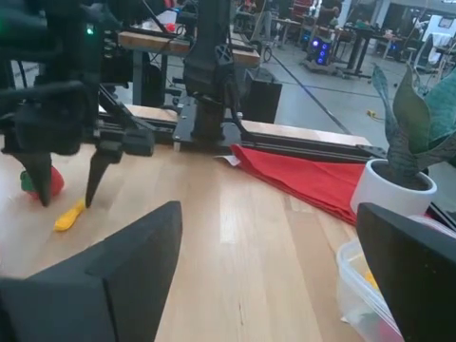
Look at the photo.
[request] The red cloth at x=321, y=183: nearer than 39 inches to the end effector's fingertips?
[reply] yes
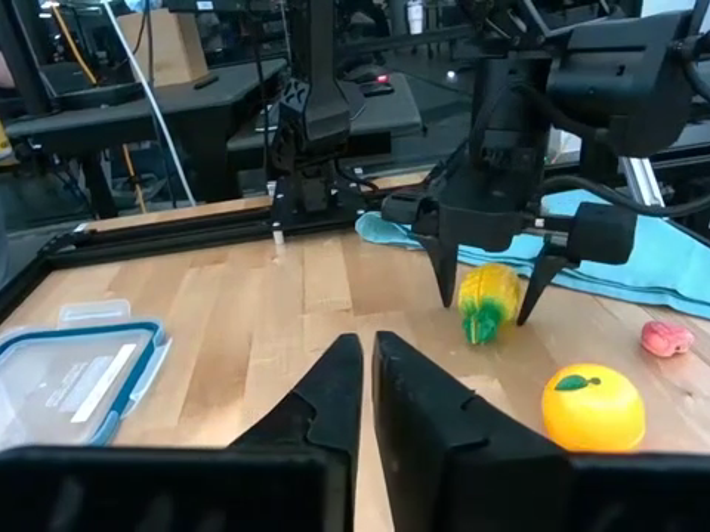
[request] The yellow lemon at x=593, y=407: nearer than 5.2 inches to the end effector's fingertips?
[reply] no
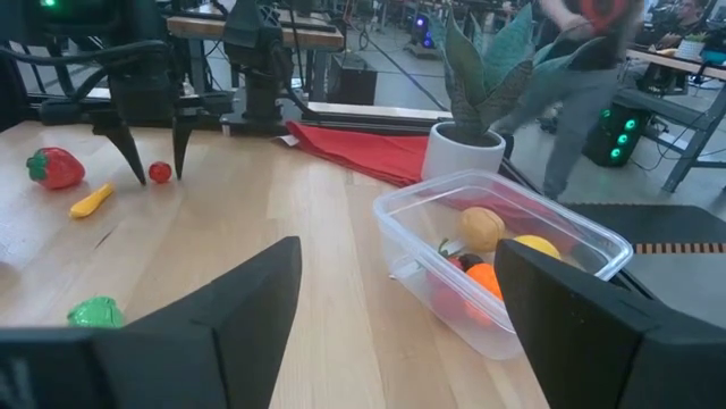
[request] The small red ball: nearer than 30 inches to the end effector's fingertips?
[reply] yes
